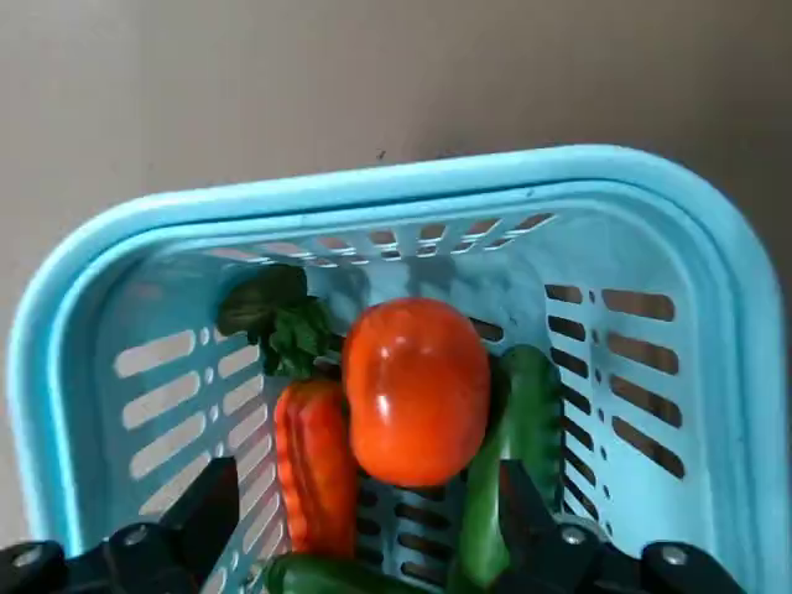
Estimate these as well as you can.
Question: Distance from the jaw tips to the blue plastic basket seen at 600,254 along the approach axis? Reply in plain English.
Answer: Around 0.028 m forward.

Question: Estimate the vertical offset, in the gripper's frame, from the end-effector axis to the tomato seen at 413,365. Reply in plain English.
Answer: Should be 0.022 m up.

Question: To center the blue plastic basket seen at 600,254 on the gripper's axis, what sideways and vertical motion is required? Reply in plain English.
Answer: Move the gripper 0.083 m right and 0.068 m up.

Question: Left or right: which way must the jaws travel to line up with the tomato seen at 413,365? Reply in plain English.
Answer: Right for the tomato seen at 413,365.

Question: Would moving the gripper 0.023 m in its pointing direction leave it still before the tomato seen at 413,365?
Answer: Yes.

